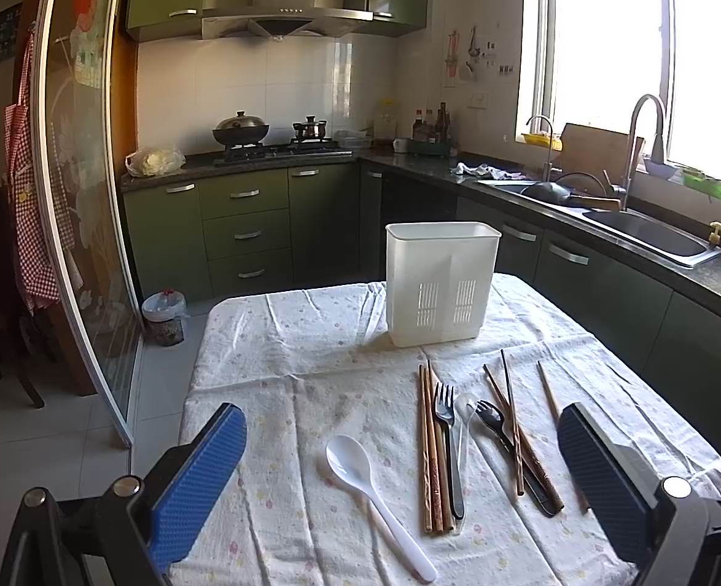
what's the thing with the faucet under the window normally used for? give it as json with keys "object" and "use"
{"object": "sink", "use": "washing dishes and food"}
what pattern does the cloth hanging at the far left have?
it has a red and white checkered pattern.
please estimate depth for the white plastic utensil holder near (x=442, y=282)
47.4 centimetres
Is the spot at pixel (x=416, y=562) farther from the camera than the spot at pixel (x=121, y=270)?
no
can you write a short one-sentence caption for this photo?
a gripper reaches over a kitchen table with utensils laid out in front of a plastic container.
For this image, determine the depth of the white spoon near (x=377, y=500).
29.4 centimetres
